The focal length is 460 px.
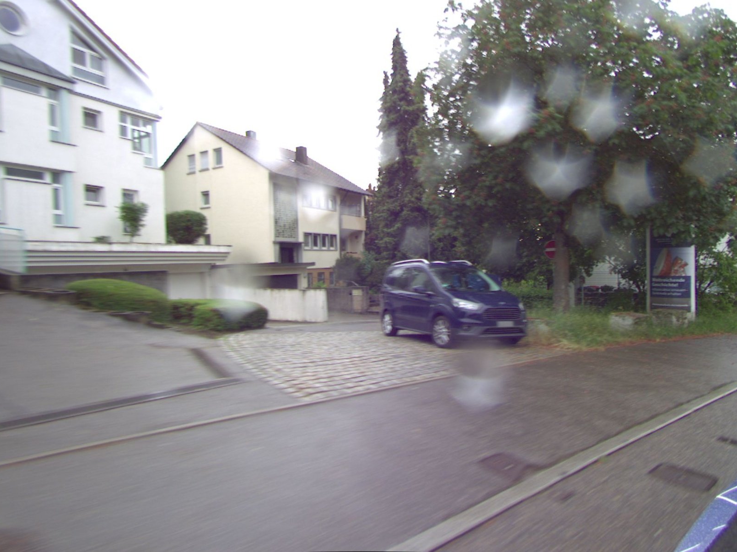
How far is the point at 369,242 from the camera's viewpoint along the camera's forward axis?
36165 mm

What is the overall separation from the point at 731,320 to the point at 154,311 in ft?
49.4

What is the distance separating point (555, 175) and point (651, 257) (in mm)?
6068

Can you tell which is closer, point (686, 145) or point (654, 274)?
point (686, 145)

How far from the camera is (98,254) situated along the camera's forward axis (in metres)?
15.9

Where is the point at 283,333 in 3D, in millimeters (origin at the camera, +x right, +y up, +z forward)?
(-1897, -1241, 10185)

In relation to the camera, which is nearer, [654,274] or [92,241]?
[654,274]

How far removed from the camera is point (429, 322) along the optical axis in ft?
30.0

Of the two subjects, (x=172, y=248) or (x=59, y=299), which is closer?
(x=59, y=299)

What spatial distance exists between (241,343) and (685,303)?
12560mm

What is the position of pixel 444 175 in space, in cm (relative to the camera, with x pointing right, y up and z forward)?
(184, 238, 1118)

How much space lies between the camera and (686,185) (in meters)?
9.46

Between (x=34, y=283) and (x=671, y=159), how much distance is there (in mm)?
13609

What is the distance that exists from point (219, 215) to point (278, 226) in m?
4.43

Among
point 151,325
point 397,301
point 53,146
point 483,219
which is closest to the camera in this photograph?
point 151,325

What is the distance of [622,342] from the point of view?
913cm

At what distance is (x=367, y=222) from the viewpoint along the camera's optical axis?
36.9 m

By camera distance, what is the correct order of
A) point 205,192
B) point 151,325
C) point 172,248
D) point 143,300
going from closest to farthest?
point 151,325 < point 143,300 < point 172,248 < point 205,192

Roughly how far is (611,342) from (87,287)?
35.0ft

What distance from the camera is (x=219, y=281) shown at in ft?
69.5

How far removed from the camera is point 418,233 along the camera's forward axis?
1045 inches

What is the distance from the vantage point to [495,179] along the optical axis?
1031 centimetres

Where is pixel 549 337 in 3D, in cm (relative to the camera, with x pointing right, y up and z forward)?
(350, -114, 891)
